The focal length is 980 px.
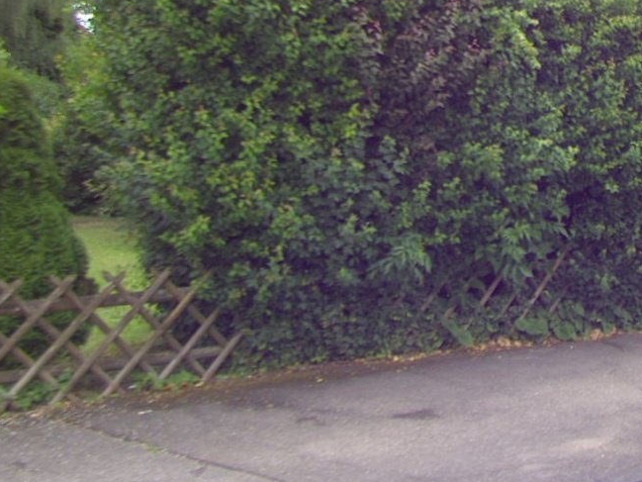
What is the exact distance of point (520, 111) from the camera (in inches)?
275

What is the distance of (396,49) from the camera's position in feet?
21.7

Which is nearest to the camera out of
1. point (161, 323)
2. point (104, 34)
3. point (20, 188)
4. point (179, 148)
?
point (179, 148)

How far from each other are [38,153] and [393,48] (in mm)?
2337

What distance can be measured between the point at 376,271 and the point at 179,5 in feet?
6.83

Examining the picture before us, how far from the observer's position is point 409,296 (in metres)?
7.09

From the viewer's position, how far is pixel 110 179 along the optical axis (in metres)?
6.60

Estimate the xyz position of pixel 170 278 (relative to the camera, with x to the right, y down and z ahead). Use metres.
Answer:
(-0.87, 0.21, 6.31)

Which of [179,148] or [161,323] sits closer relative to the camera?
[179,148]

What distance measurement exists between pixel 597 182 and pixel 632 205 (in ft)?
1.45

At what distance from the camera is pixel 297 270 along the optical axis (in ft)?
21.7

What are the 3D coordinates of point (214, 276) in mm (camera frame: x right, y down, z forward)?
(-625, 203, 6409)

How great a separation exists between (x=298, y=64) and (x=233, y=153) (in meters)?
0.67

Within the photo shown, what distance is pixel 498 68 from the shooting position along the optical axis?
678 cm

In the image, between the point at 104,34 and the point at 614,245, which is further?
the point at 614,245

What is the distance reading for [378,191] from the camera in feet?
21.2

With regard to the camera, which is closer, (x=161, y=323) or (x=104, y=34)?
(x=104, y=34)

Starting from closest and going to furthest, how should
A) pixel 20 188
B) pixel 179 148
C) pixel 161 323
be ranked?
pixel 179 148
pixel 20 188
pixel 161 323

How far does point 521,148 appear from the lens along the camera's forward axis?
6.95 meters

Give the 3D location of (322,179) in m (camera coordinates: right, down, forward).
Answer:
(0.02, -0.37, 6.31)

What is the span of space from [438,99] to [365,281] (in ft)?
4.23

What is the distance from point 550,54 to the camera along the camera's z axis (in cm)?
715

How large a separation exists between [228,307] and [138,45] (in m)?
1.64
